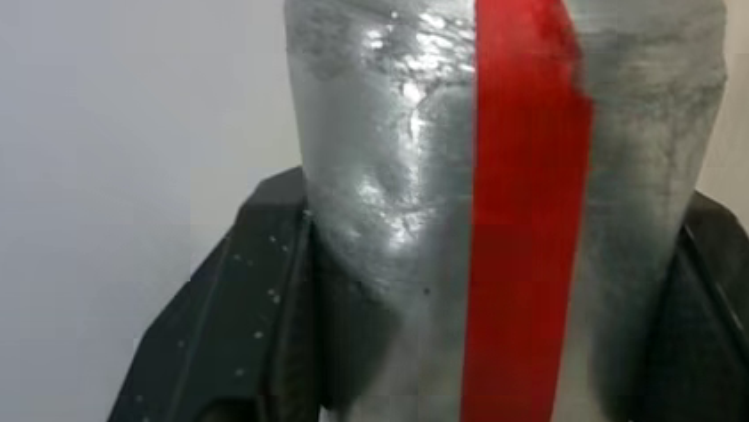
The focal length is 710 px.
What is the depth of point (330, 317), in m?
0.076
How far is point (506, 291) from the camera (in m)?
0.064
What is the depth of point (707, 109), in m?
0.067
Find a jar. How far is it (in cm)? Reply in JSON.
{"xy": [509, 194], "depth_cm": 6.0}
